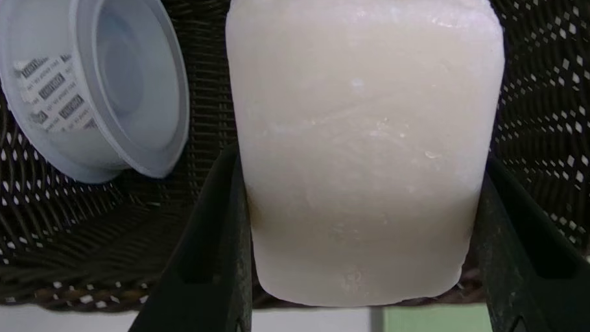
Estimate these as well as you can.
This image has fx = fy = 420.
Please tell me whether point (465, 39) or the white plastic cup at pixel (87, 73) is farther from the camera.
The white plastic cup at pixel (87, 73).
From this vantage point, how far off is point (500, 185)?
0.107 m.
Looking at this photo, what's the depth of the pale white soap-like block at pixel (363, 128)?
0.102 m.
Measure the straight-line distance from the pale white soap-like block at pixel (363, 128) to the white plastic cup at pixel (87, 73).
0.130 m.
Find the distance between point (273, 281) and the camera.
0.129 m.
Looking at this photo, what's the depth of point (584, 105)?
0.182 m.
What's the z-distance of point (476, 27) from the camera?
0.091 m.
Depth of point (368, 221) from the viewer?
0.113 m.
